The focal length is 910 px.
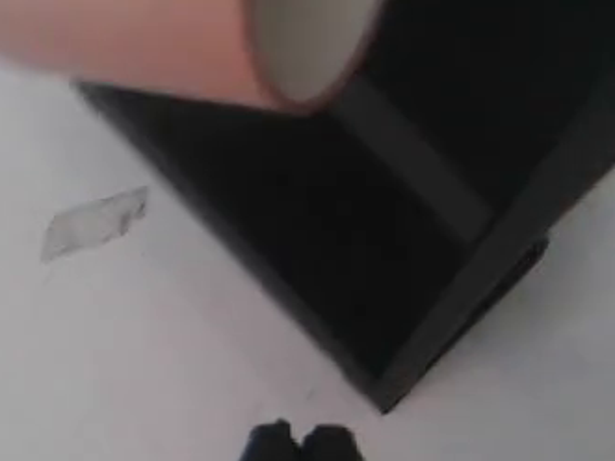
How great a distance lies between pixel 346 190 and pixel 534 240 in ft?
0.63

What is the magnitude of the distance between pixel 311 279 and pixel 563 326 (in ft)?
0.40

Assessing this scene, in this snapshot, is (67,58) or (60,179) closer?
(67,58)

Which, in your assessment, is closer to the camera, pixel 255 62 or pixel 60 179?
pixel 255 62

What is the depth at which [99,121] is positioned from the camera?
1.476 ft

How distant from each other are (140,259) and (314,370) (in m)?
0.10

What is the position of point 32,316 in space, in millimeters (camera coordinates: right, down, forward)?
(-120, 38, 397)

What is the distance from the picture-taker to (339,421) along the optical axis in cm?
39.2

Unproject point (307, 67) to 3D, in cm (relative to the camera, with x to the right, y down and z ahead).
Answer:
(0.0, -3.8, 21.2)

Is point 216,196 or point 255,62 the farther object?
point 216,196

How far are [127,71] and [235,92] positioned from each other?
0.090 feet

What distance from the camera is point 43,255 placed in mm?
412

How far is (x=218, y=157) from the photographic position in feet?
1.41

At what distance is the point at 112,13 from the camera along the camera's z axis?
19.3 cm

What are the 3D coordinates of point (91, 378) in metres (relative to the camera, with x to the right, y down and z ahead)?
(-0.092, 0.063, 0.388)

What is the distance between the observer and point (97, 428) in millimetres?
378

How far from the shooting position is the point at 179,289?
0.41 m

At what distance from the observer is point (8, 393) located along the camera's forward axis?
38.0cm

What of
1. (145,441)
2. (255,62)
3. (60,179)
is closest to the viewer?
(255,62)

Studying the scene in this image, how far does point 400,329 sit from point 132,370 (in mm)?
117

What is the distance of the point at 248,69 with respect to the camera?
190mm

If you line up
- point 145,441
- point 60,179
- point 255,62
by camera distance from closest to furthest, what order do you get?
point 255,62, point 145,441, point 60,179

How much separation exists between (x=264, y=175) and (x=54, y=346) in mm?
123
